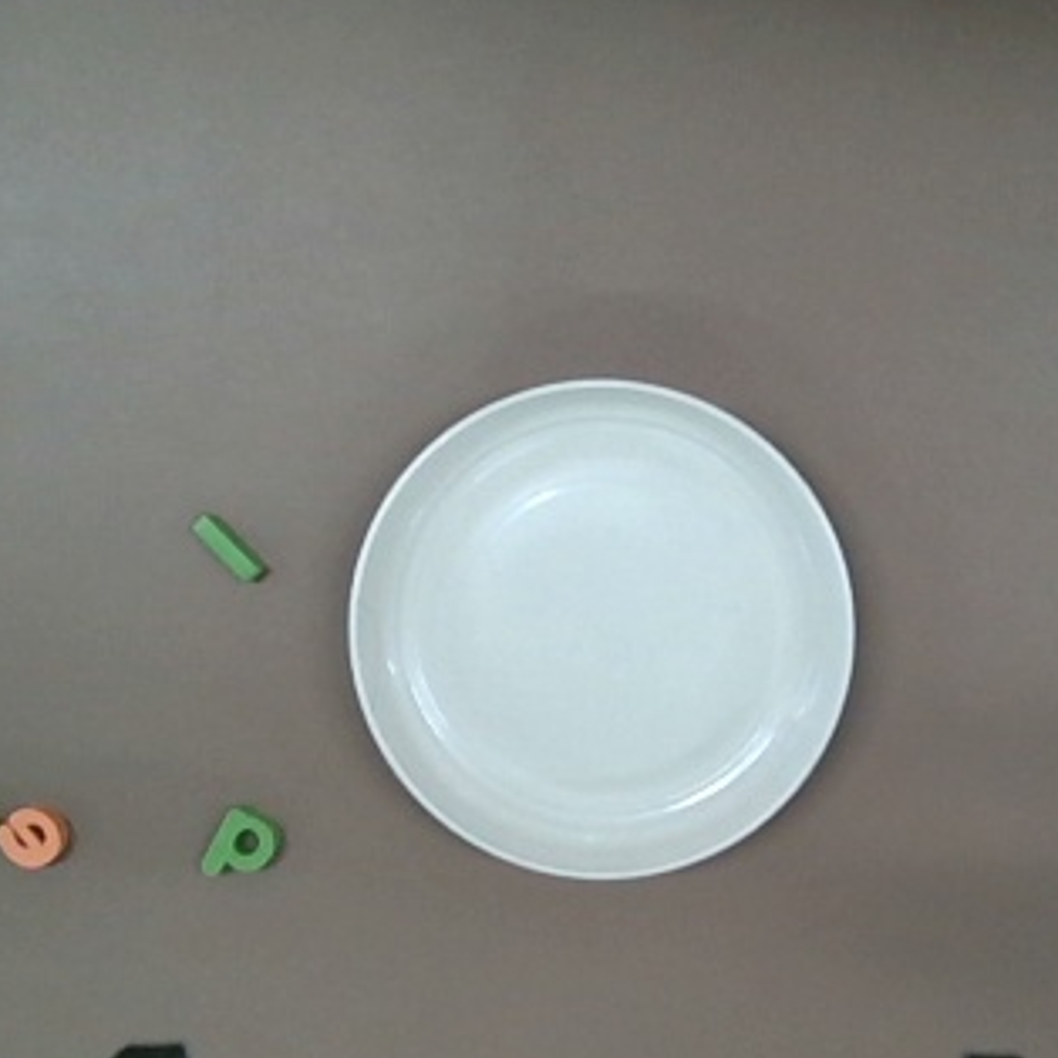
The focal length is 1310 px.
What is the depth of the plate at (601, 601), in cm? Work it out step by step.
True size ≈ 19.8 cm
Edge pixels: (352, 630), (854, 630)
Size in the image = 854 - 352 = 502 px
Depth = focal length × true size / size in the image = 1310 × 19.8 / 502 = 51.7 cm
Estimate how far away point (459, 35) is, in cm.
50.8
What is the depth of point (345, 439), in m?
0.53
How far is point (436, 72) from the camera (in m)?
0.51
